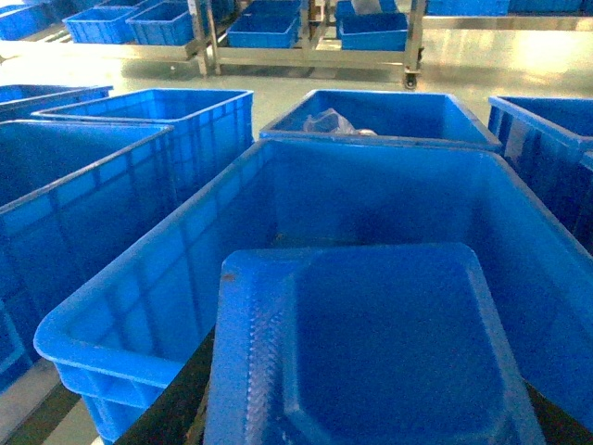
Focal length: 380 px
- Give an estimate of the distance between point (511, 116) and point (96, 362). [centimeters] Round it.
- Approximately 82 cm.
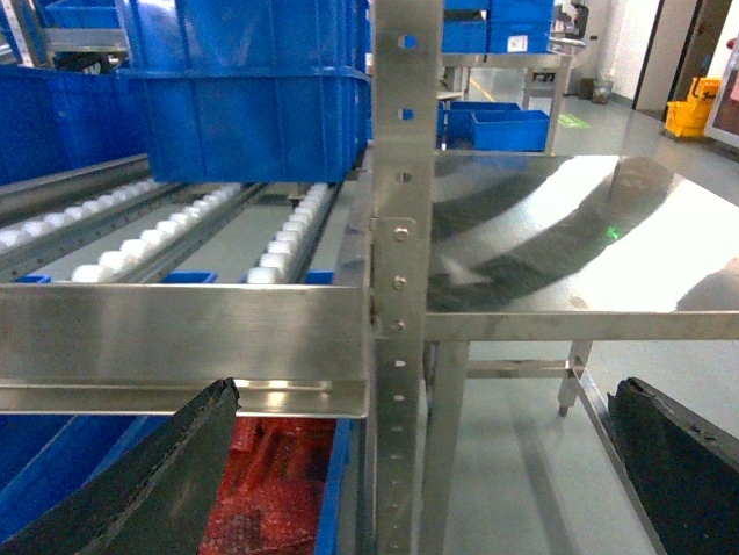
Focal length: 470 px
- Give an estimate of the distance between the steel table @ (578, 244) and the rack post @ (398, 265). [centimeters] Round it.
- Approximately 35 cm.
